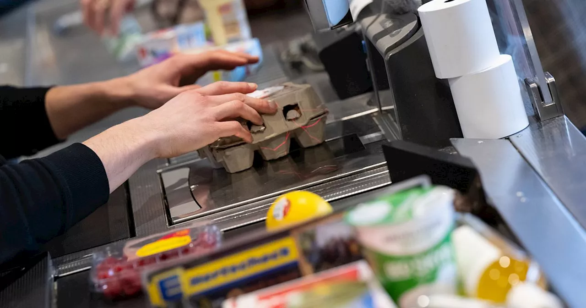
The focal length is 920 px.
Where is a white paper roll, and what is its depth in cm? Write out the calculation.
Pixel: (490, 101)
Endpoints: (486, 138), (500, 56)
Span in the image = √((500 - 486)² + (138 - 56)²) = 83 px
Physical span ≈ 8.7 cm
Depth = focal length · physical span / span in the image = 920 · 8.7 / 83 = 96.4 cm
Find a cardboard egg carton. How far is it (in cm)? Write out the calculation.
Pixel: (274, 129)
Endpoints: (212, 165), (321, 100)
Span in the image = √((321 - 212)² + (165 - 100)²) = 127 px
Physical span ≈ 14.5 cm
Depth = focal length · physical span / span in the image = 920 · 14.5 / 127 = 105.0 cm
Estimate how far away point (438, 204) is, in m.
0.688
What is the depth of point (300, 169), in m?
1.034
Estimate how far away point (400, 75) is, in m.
0.974
